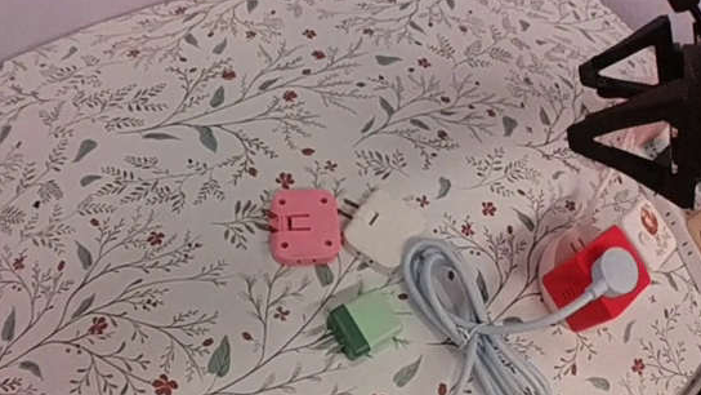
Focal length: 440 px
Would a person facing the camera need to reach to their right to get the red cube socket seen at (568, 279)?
no
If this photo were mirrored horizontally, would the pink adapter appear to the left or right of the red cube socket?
right
